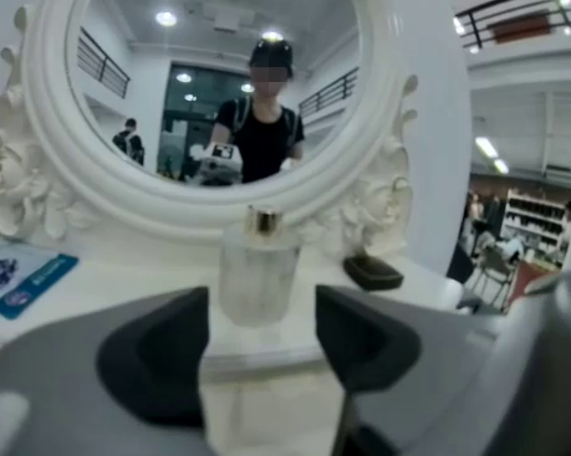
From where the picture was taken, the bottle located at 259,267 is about 13.6 centimeters away.
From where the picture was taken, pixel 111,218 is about 14.3 centimeters away.
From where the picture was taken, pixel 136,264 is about 17.1 centimeters away.
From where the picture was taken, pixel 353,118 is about 22.0 centimeters away.
